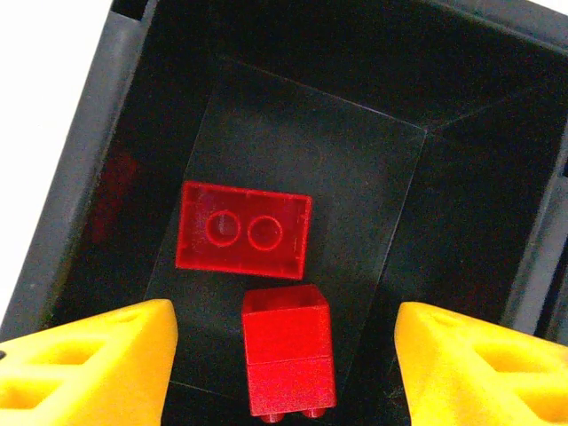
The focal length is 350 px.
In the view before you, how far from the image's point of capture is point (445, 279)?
4.56 inches

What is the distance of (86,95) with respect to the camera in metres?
0.08

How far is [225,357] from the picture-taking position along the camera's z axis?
0.15m

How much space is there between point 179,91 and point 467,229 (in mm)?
105

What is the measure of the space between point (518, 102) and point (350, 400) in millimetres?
134

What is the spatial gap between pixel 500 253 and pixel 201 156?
11.7 cm

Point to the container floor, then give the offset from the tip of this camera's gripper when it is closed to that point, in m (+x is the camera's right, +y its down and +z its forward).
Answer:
[293, 151], offset (0.004, -0.057, 0.061)

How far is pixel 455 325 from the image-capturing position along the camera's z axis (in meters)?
0.08

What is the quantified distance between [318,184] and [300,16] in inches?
2.75

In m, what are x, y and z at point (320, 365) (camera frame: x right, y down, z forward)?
(0.014, 0.055, 0.125)

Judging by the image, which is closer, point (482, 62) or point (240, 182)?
point (482, 62)

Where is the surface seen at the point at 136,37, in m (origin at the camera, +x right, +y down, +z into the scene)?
(-0.033, -0.040, 0.078)

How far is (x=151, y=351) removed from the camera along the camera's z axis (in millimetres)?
80

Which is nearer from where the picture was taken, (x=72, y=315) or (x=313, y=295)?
(x=72, y=315)

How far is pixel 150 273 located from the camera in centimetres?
14.9

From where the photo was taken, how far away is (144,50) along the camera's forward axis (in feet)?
0.27

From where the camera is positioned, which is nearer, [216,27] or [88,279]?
[88,279]

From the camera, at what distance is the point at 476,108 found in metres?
0.13

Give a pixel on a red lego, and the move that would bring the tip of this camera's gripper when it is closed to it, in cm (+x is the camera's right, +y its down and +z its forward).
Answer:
(288,350), offset (0.1, 2.0, 2.9)
